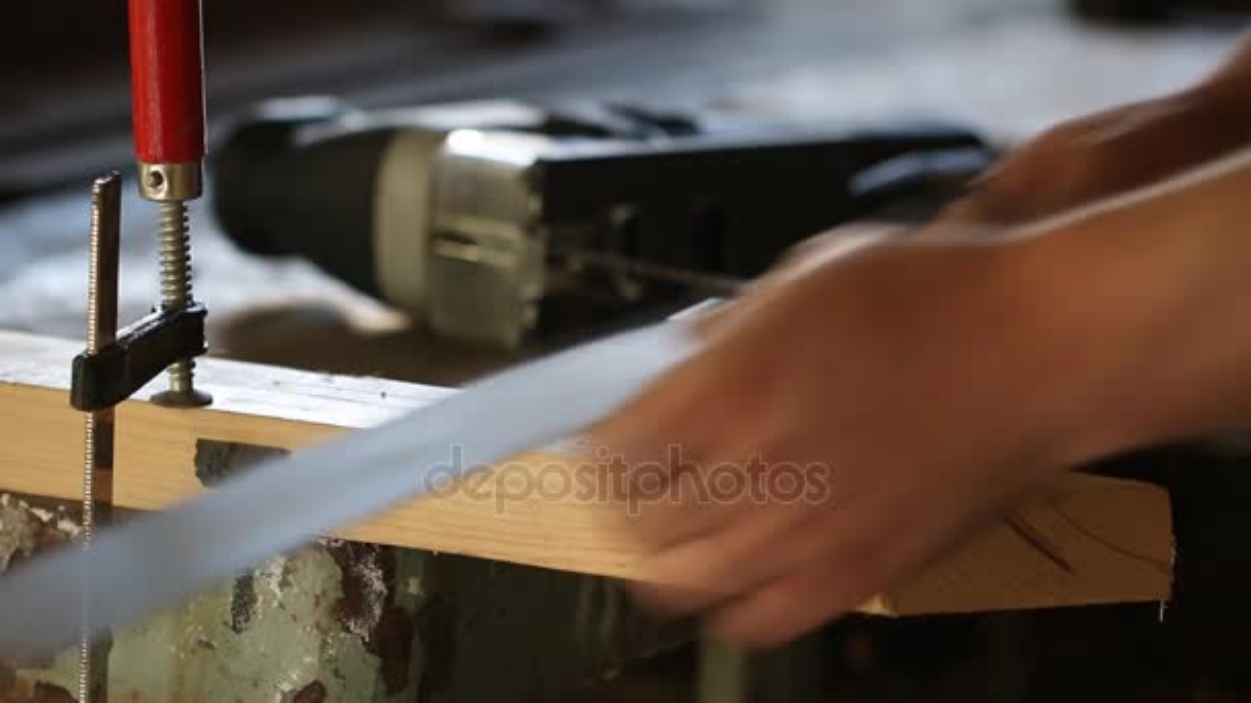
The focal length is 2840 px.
Which has the larger distance to the camera, the black clamp pad or pixel (1068, 342)? The black clamp pad
Which is nearer in depth, pixel (385, 576) or the power tool? Pixel (385, 576)
Which would the camera see as farther away: pixel (396, 578) or pixel (346, 220)? Pixel (346, 220)
